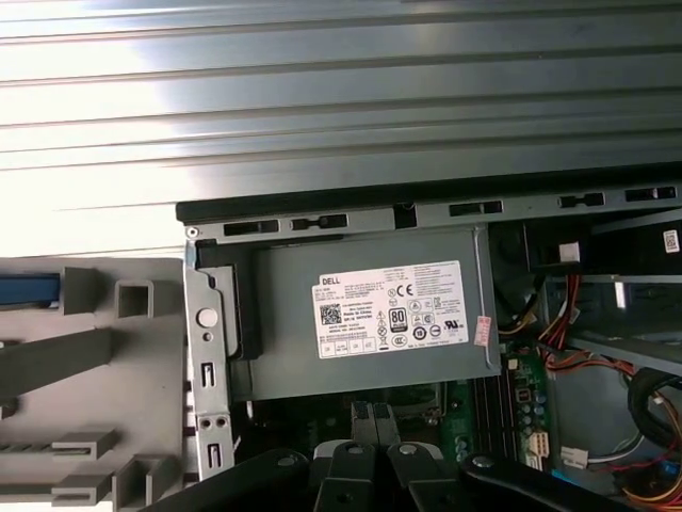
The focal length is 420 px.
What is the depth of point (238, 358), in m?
0.204
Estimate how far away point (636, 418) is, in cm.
32.5
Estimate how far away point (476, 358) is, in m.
0.218
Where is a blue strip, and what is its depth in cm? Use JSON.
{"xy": [27, 289], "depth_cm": 29.6}
